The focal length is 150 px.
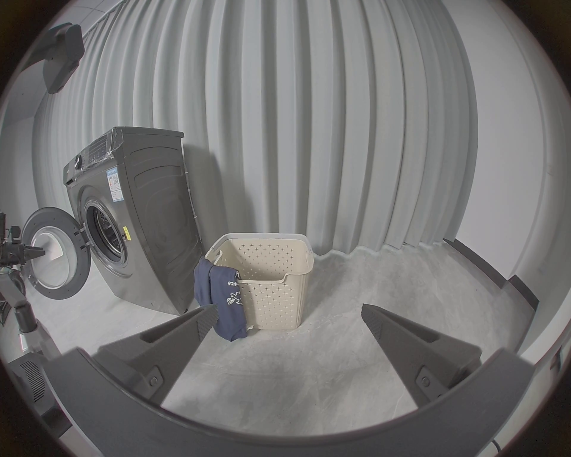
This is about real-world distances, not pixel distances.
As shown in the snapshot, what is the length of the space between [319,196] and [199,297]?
82.2 centimetres

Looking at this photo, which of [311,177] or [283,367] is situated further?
[311,177]

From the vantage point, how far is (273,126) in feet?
2.48

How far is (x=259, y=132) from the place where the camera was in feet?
2.42

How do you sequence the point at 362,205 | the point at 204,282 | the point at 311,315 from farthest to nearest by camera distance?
the point at 362,205
the point at 311,315
the point at 204,282

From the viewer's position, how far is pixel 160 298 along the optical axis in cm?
55.0

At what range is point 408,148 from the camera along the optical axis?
2.511ft

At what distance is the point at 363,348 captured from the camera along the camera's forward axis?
0.50 meters

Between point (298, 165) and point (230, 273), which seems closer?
point (230, 273)

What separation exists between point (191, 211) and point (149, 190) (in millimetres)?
316

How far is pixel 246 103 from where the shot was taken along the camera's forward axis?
70.5 cm

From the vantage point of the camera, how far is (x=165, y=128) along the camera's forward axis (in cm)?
69.1

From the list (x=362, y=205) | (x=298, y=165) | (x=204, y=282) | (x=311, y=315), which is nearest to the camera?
(x=204, y=282)

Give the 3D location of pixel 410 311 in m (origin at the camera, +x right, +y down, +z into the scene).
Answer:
(0.661, 0.448, 0.620)

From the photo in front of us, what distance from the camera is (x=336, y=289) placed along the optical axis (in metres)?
0.82

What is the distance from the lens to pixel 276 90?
660 mm

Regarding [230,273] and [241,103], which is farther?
[241,103]

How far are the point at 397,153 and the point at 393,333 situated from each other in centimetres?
109.3

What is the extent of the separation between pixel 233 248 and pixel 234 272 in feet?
0.87

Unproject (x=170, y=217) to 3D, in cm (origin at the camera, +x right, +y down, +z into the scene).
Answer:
(-51.6, -4.7, 58.9)

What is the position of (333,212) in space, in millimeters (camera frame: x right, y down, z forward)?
(306, -100, 982)

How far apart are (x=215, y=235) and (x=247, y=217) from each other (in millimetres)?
267

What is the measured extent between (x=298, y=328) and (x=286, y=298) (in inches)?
9.30
